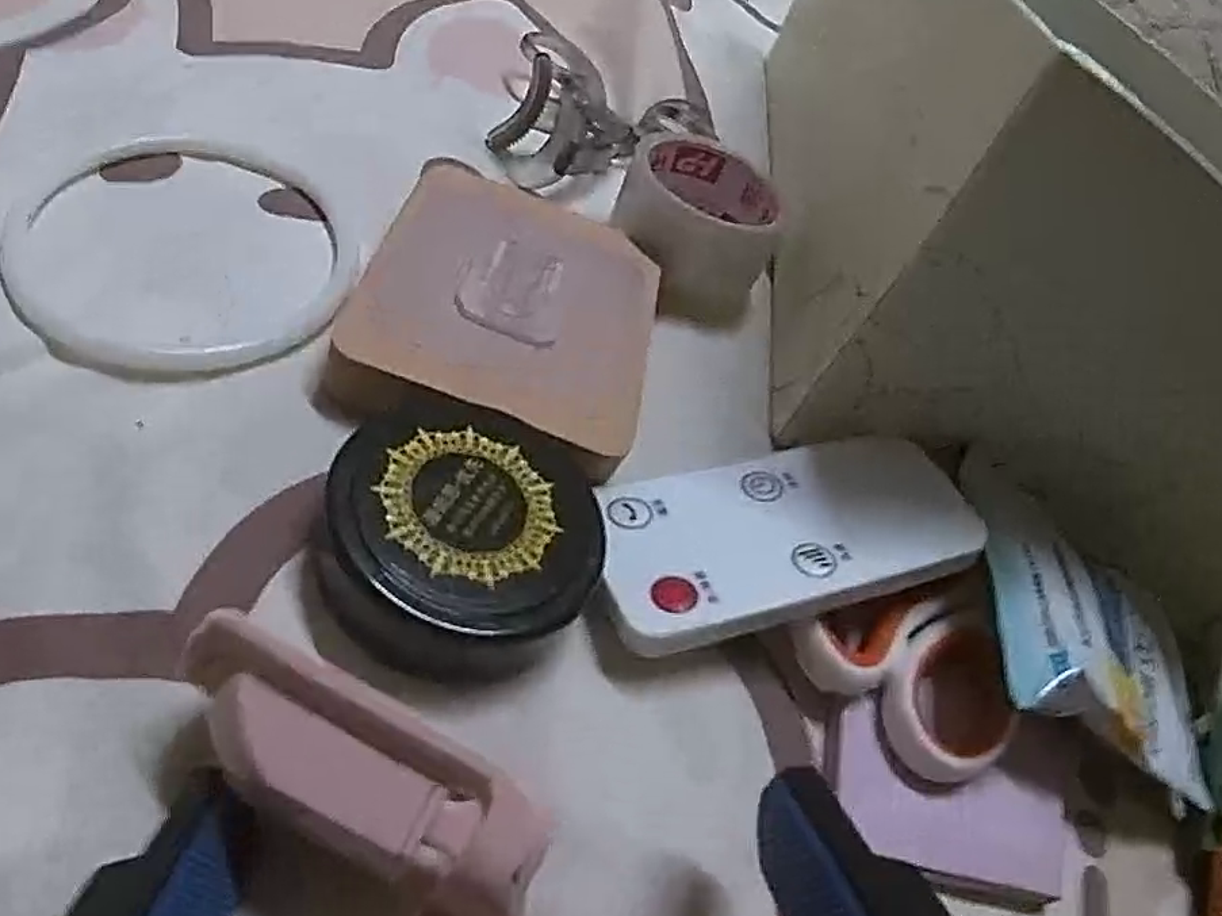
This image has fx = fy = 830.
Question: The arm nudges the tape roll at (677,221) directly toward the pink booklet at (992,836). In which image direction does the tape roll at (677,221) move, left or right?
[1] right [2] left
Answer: 1

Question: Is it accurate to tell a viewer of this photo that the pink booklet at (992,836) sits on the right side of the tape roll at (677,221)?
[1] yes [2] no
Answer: 1

